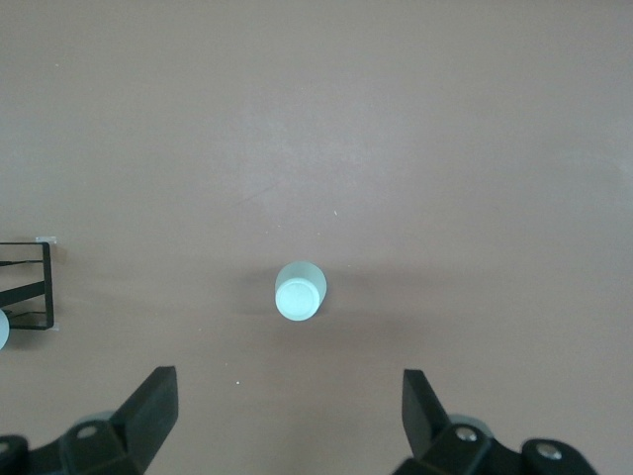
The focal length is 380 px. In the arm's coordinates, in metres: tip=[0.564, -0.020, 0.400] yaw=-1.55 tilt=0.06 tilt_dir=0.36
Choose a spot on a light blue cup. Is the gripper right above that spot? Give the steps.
Light blue cup: pixel (300, 286)
Where the gripper would land: (314, 262)
Gap right in the picture ≈ -0.016 m
Gap up in the picture ≈ -0.021 m
Picture right, in the arm's axes = (cos(yaw), sin(yaw)) = (cos(-1.55), sin(-1.55)) = (0.021, -1.000)
Picture up, in the arm's axes = (-sin(yaw), cos(yaw)) = (1.000, 0.021)
Move = gap right × picture right + gap up × picture up = -0.016 × (0.021, -1.000) + (-0.021) × (1.000, 0.021) = (-0.021, 0.016) m
Goal = tip + move = (0.564, -0.020) + (-0.021, 0.016) = (0.543, -0.004) m
Length of the move = √((-0.021)² + 0.016²) = 0.026 m
Lined up (within 0.02 m)? 0.026 ≥ 0.02, so no
